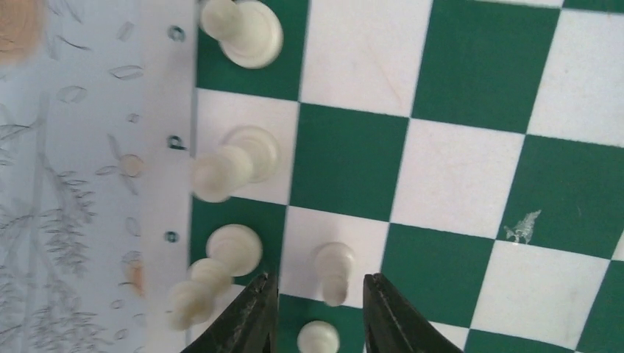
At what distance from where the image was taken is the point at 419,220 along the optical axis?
112mm

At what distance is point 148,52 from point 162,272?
8.6cm

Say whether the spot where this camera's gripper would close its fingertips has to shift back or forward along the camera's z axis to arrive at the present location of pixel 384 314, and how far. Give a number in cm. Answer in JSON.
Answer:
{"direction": "back", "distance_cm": 2.8}

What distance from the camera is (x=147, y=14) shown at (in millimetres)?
108

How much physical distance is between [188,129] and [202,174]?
0.151ft

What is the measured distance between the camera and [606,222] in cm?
10.4

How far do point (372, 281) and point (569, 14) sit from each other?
0.096m

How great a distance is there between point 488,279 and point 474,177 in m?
0.039

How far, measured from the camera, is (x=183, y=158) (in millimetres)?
118

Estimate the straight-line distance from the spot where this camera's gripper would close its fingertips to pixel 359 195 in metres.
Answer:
0.036

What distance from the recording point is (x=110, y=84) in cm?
11.6

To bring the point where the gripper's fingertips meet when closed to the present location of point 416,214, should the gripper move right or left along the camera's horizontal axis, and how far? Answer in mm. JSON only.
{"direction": "right", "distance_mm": 34}

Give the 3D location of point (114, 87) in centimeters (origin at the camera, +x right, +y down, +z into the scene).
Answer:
(-7.3, -3.2, 11.6)

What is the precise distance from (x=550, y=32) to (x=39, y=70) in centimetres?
17.5

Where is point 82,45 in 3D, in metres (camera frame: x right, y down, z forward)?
(-0.084, -0.047, 0.114)

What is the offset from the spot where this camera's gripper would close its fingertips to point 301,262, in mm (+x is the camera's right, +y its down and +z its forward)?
(-6, -1, 27)

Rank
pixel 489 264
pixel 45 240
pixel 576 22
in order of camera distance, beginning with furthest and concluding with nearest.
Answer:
pixel 45 240 → pixel 489 264 → pixel 576 22

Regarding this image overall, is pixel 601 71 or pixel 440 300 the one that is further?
pixel 440 300

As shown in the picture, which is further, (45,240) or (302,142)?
(45,240)

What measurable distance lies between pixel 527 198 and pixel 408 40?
66mm

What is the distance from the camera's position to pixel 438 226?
11.2cm

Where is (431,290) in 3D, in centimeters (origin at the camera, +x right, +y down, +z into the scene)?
(4.4, 4.3, 11.8)

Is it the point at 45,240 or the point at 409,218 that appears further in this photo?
the point at 45,240

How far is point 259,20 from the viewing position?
0.095m

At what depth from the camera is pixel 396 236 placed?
0.115m

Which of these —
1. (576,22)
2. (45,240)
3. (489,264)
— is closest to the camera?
(576,22)

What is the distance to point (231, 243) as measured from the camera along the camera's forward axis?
11.3 cm
